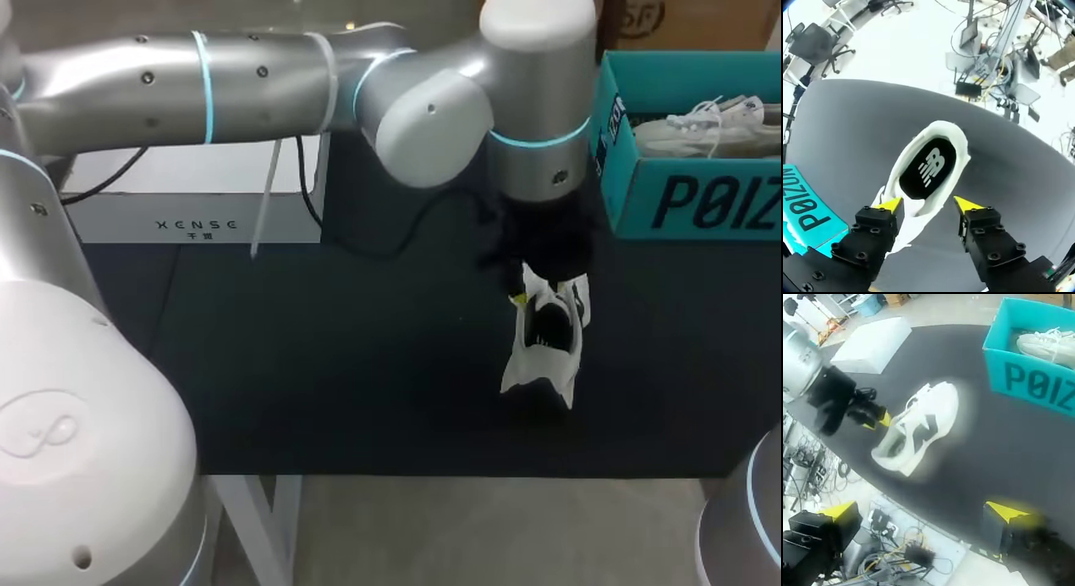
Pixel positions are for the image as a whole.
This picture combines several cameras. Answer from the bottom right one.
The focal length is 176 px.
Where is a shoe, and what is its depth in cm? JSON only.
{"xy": [916, 427], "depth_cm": 42.0}
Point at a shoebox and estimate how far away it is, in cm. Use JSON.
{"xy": [1062, 398], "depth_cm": 30.2}
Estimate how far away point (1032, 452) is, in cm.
35.8
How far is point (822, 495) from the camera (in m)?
1.695
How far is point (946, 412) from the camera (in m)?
0.450
